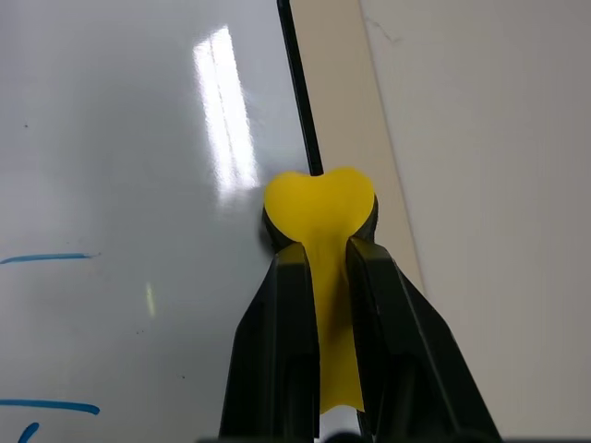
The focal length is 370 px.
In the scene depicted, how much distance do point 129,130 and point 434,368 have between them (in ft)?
0.340

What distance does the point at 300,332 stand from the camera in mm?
64

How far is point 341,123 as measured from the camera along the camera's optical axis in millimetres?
118

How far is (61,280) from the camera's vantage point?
0.346 ft

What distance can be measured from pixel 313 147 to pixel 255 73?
0.098ft

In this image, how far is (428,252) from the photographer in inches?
4.78

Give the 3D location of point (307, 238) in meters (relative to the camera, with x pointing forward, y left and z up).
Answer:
(0.100, -0.005, -0.005)

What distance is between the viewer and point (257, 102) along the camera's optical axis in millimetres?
115

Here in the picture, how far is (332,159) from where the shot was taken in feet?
0.381

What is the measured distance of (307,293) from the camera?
0.072 meters

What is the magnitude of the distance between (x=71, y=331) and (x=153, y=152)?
0.058 m

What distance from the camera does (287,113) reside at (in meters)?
0.116

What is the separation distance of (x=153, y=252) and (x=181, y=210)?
15mm

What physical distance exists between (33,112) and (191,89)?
0.048m

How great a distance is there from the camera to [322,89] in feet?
0.386

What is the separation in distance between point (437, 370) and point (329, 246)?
4.6 centimetres

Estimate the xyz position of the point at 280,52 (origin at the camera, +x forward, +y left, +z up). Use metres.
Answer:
(0.117, 0.003, 0.054)

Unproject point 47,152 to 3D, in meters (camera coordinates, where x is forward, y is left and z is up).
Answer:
(0.108, 0.073, 0.021)
